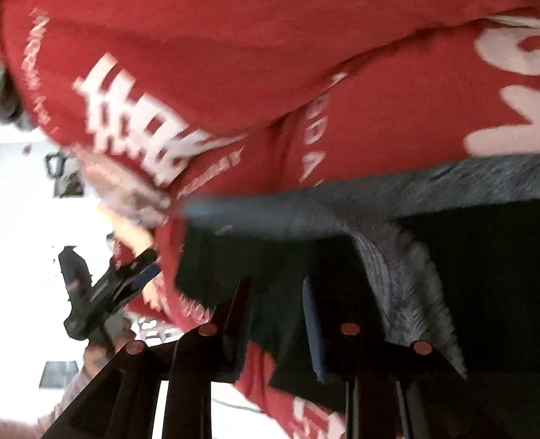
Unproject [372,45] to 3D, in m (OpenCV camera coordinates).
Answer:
(0.090, -0.156, 0.162)

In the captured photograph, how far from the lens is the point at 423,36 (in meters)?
0.13

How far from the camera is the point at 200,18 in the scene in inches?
5.61

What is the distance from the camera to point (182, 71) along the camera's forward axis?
0.23 metres

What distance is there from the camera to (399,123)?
0.16 m

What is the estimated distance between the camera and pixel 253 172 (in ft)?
1.16

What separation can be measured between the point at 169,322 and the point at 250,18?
39.91 inches

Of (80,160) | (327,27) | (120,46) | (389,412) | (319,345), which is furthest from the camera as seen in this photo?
(80,160)

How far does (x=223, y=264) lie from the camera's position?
0.33 meters

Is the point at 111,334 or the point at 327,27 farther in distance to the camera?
the point at 111,334

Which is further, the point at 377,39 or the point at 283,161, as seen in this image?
the point at 283,161

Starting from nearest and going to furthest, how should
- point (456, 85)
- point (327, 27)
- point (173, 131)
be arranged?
point (456, 85) < point (327, 27) < point (173, 131)

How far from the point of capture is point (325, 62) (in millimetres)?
195

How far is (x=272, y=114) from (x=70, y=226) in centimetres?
277.2

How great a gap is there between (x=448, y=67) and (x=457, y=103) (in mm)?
34

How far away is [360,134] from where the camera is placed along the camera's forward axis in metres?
0.19

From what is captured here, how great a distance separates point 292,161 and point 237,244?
0.411 feet

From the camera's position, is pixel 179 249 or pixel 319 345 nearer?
pixel 319 345

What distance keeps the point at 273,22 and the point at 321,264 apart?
0.659ft

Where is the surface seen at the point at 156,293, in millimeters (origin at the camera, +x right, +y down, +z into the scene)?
(-442, 285, 848)

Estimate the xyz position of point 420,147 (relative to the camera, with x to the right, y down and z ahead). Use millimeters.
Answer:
(108, -53, 146)

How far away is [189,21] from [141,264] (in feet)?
0.89

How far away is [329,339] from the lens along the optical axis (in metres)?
0.07
